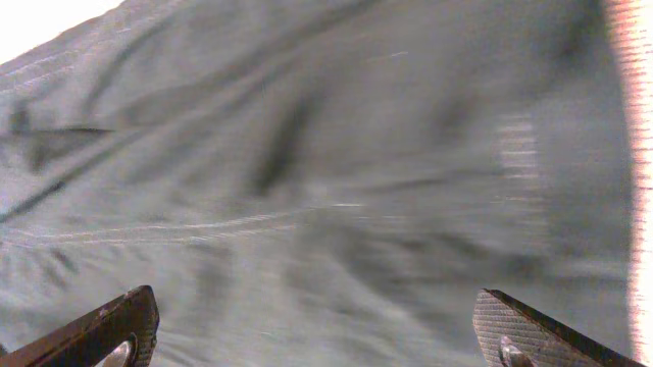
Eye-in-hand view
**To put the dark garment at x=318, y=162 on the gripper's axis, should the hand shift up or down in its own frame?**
Up.

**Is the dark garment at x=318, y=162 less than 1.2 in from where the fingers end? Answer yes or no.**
No.

